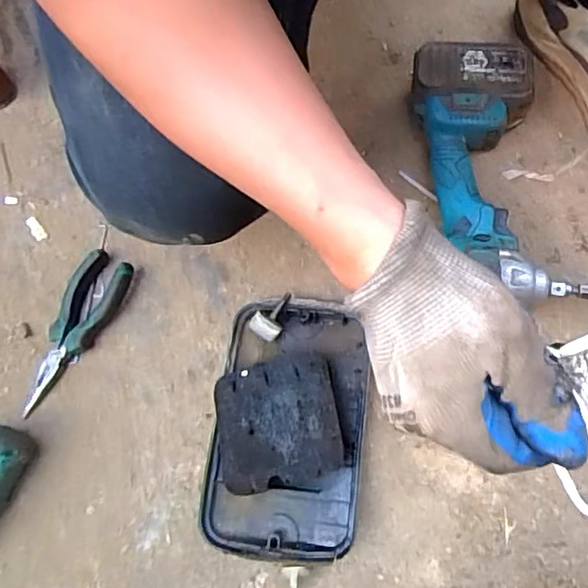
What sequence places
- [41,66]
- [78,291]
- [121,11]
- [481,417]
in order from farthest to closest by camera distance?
[41,66], [78,291], [121,11], [481,417]

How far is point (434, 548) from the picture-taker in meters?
0.467

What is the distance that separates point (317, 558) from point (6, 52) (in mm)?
564

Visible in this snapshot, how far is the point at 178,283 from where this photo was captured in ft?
1.808

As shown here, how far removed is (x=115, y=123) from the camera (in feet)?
1.080

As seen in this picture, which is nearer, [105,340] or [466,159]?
[466,159]

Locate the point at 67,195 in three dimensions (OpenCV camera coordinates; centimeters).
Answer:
(-21.2, -9.8, 57.4)

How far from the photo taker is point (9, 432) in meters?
0.505

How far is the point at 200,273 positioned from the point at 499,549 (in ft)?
1.150

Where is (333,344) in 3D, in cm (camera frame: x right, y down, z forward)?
(3.9, 4.2, 51.7)

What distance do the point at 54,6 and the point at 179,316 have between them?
0.316m

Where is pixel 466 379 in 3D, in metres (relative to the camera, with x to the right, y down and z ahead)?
(0.073, 0.034, 0.234)

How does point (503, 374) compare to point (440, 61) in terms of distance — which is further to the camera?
point (440, 61)

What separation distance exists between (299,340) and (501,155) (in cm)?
26.4

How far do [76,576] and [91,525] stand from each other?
0.035 metres

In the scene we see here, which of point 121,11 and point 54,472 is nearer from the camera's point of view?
point 121,11

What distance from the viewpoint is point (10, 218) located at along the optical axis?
56.9 cm

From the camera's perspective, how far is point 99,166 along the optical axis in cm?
34.4

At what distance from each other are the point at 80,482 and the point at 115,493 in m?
0.031

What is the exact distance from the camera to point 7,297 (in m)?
0.555

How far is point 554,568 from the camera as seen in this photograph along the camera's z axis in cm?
44.8

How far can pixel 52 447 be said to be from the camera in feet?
1.727

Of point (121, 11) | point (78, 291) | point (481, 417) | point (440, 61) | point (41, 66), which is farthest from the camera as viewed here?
point (41, 66)
